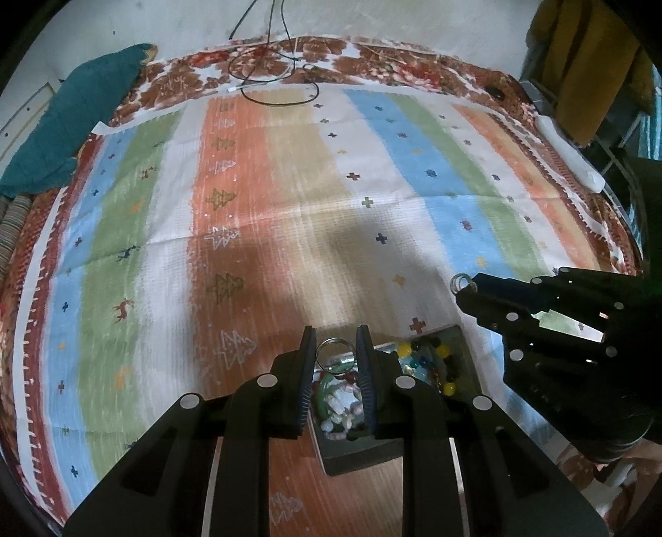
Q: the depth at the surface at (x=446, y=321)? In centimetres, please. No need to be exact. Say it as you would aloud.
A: twenty-seven centimetres
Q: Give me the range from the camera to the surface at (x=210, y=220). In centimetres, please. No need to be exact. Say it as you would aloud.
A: twenty-nine centimetres
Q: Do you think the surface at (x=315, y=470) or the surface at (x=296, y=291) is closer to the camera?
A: the surface at (x=315, y=470)
